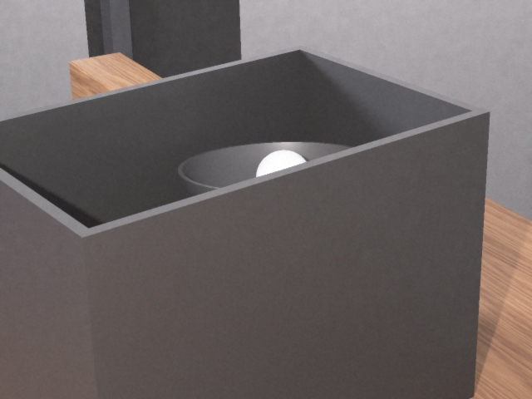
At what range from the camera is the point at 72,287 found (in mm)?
635

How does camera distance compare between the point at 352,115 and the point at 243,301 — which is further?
the point at 352,115

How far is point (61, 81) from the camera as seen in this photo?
141.04 inches

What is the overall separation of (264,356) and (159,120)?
0.711 feet

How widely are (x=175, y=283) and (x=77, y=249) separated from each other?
6.5 cm

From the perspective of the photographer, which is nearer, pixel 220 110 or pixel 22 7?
pixel 220 110

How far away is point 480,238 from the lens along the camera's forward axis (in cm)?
80.4

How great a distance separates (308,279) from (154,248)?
11.9 cm

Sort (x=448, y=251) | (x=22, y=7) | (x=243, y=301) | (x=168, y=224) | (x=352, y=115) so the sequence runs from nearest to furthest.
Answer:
1. (x=168, y=224)
2. (x=243, y=301)
3. (x=448, y=251)
4. (x=352, y=115)
5. (x=22, y=7)

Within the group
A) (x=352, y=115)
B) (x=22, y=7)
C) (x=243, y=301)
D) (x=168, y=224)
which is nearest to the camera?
(x=168, y=224)

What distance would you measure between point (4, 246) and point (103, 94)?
0.159 m

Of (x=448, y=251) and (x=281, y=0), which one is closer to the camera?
(x=448, y=251)

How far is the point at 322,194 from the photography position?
0.701 m

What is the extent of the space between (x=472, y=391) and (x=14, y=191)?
37.5 cm

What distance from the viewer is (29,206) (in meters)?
0.655

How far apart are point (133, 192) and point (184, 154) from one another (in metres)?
0.049

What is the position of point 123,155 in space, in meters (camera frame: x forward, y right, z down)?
(0.839, -0.102, -0.031)

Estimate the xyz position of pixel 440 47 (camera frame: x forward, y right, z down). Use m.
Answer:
(3.817, 0.565, -0.492)

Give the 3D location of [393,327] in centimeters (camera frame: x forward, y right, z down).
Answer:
(77.8, 8.4, 8.4)

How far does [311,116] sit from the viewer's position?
917 mm

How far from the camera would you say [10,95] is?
11.409 feet

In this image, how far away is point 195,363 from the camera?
683mm

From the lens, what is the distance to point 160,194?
2.855 feet
